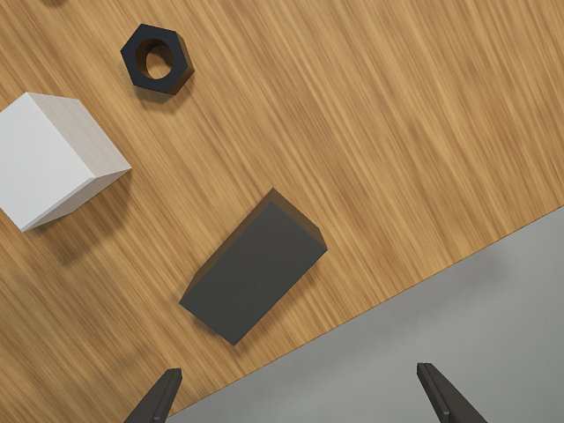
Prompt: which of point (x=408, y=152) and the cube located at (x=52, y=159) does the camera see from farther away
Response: point (x=408, y=152)

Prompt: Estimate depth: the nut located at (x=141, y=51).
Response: approx. 20.4 cm

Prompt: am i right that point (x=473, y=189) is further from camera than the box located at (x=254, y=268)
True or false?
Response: true

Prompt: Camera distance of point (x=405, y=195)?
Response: approx. 23.4 cm

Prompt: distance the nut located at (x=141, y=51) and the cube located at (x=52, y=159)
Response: approx. 7.6 cm

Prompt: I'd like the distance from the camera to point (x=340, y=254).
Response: approx. 24.2 cm

